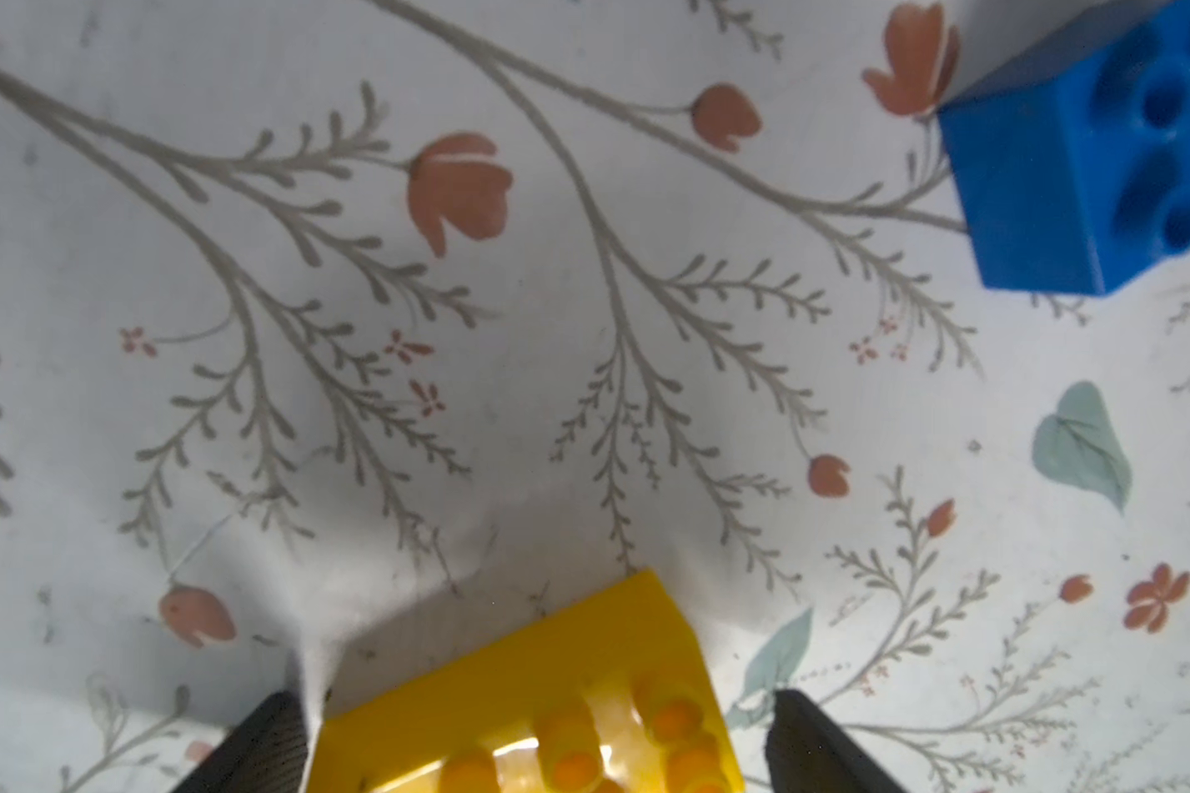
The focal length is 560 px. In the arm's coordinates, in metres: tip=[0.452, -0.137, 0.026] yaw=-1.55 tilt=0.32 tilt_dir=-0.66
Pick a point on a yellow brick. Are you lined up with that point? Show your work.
Yellow brick: at (515, 754)
Spot straight below the gripper: (531, 718)
Offset right in the image ≈ -0.004 m
Offset up in the image ≈ 0.004 m
Image right, in the arm's axes = (cos(yaw), sin(yaw)) = (cos(-1.55), sin(-1.55)) = (0.021, -1.000)
Image up, in the arm's axes = (-sin(yaw), cos(yaw)) = (1.000, 0.021)
Move = offset right × image right + offset up × image up = -0.004 × (0.021, -1.000) + 0.004 × (1.000, 0.021) = (0.004, 0.004) m
Goal = tip + move = (0.452, -0.137) + (0.004, 0.004) = (0.456, -0.133) m
Length of the move = √(0.004² + 0.004²) = 0.006 m
Lined up (within 0.02 m)? 0.006 < 0.02, so yes
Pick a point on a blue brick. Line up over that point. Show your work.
Blue brick: at (1084, 186)
Spot straight below the gripper: (531, 718)
Offset right in the image ≈ 0.077 m
Offset up in the image ≈ 0.079 m
Image right, in the arm's axes = (cos(yaw), sin(yaw)) = (cos(-1.55), sin(-1.55)) = (0.021, -1.000)
Image up, in the arm's axes = (-sin(yaw), cos(yaw)) = (1.000, 0.021)
Move = offset right × image right + offset up × image up = 0.077 × (0.021, -1.000) + 0.079 × (1.000, 0.021) = (0.081, -0.075) m
Goal = tip + move = (0.452, -0.137) + (0.081, -0.075) = (0.533, -0.212) m
Length of the move = √(0.081² + (-0.075)²) = 0.110 m
Lined up before moving (within 0.02 m)? 0.110 ≥ 0.02, so no
